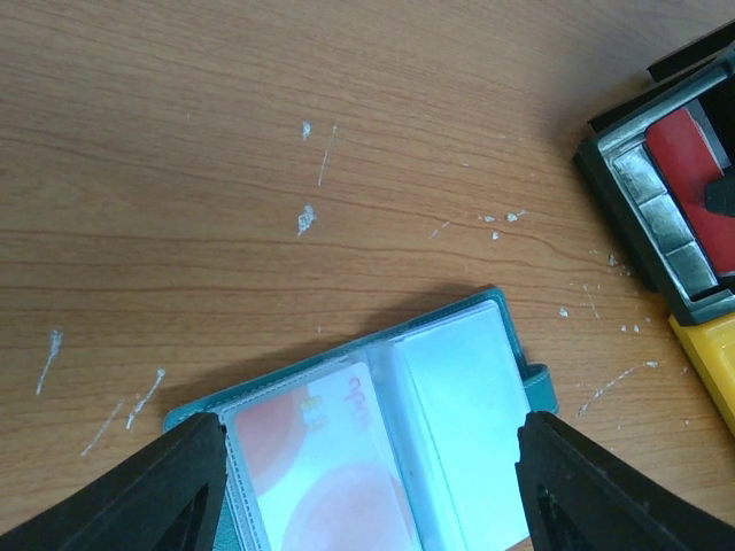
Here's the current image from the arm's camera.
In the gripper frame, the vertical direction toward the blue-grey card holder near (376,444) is down.
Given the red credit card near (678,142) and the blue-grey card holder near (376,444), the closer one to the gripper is the blue-grey card holder.
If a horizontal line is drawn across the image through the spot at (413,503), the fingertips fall above it.
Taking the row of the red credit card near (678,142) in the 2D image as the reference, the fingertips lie below it.
